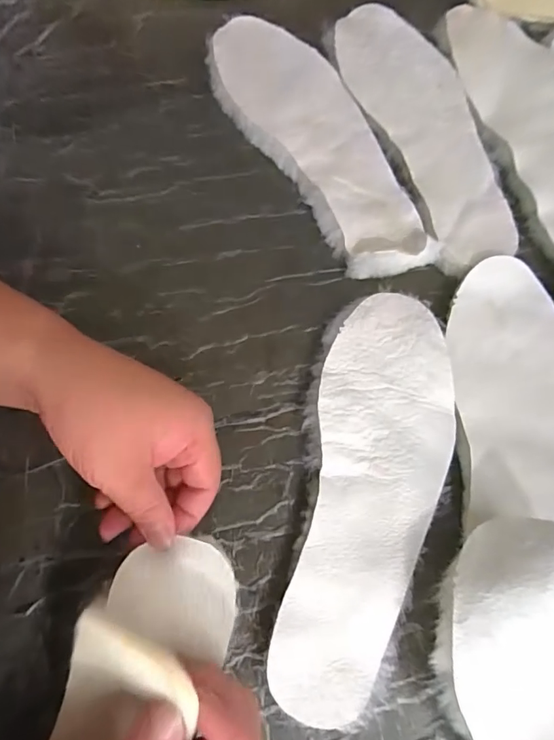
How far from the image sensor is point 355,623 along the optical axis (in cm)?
28.3

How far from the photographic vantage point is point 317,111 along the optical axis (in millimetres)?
404

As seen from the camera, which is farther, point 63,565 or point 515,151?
point 515,151

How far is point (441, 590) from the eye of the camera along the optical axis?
0.880 ft

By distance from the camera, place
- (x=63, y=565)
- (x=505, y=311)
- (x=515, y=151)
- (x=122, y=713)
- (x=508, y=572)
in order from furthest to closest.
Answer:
(x=515, y=151) > (x=505, y=311) > (x=63, y=565) > (x=508, y=572) > (x=122, y=713)

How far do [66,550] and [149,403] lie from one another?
13.5 cm

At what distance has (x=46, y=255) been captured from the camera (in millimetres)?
359

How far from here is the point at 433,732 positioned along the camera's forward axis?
0.282m

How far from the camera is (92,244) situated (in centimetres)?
36.7

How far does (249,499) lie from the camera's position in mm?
316

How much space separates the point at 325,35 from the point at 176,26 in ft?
0.471

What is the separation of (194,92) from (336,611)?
434mm

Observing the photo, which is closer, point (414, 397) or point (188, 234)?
point (414, 397)

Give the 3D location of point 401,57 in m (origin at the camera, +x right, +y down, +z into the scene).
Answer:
(0.109, -0.278, 0.425)

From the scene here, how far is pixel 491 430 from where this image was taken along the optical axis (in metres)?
0.326

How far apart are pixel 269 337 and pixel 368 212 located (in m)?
0.127

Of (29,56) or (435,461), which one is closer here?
(435,461)

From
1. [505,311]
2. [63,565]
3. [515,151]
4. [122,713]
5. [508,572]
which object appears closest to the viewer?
[122,713]

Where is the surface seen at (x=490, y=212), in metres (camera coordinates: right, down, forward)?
(0.167, -0.124, 0.379)

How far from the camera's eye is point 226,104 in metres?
0.408

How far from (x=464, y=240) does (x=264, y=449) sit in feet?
0.732

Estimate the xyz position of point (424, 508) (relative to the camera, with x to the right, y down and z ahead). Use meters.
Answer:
(0.092, 0.088, 0.303)

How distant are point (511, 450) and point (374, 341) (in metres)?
0.116
